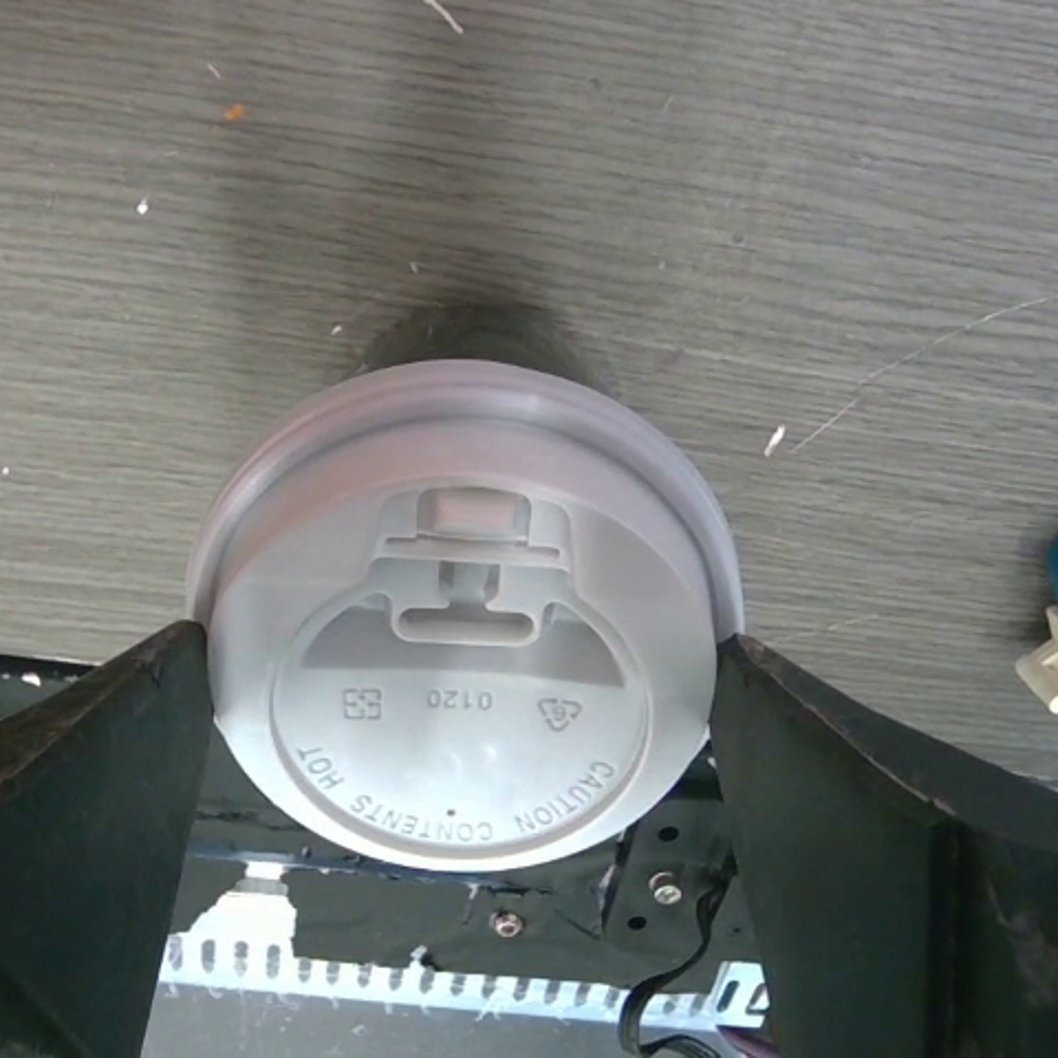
1. I'm about to grab the white lid. How wide is it? Give it in cm. No need to be exact. Reply in plain English.
Just about 8 cm.
